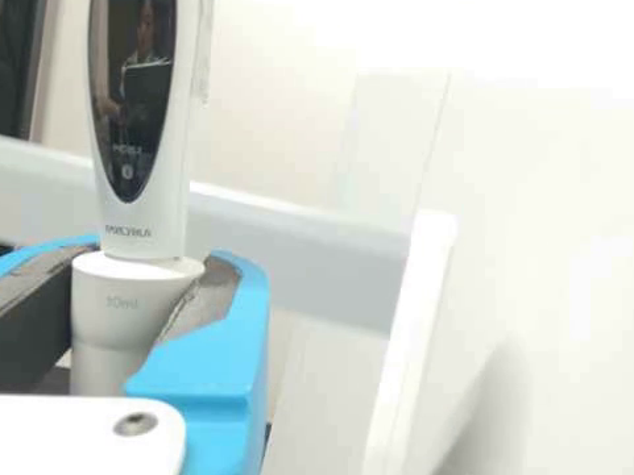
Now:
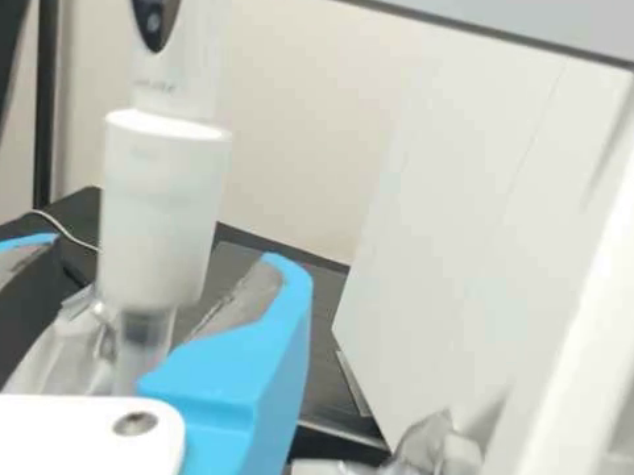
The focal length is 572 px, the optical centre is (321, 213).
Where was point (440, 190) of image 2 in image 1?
[327, 376]
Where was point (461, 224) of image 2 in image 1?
[341, 407]
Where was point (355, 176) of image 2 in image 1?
[291, 338]
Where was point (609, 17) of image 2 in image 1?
[359, 308]
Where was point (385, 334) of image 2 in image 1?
out of view
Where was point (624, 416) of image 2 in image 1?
out of view
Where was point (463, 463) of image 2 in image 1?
out of view
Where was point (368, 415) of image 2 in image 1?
out of view
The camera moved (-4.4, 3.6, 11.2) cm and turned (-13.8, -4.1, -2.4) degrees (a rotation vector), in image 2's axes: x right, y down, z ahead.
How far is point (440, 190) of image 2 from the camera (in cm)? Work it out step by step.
Same point in image 1: (327, 376)
Lens distortion: small
With the camera's turn undone = (327, 376) rotated by (13.8, 4.1, 2.4) degrees = (363, 235)
Parallax in x = 363 - 440 = -77 px
Pixels from centre = 363 - 321 = 42 px
Depth = (focal length * move right - pixels from centre * move ahead) / parallax = (572 * (-4.4) - 42 * 11.2) / (-77) = (-2516.8 - 470.4) / (-77) = -2987.2 / (-77) = 38.8 cm
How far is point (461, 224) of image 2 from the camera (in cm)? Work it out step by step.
Same point in image 1: (341, 407)
Lens distortion: small
With the camera's turn undone = (341, 407) rotated by (13.8, 4.1, 2.4) degrees = (375, 264)
Parallax in x = 375 - 461 = -86 px
Pixels from centre = 375 - 321 = 54 px
Depth = (focal length * move right - pixels from centre * move ahead) / parallax = (572 * (-4.4) - 54 * 11.2) / (-86) = (-2516.8 - 604.8) / (-86) = -3121.6 / (-86) = 36.3 cm
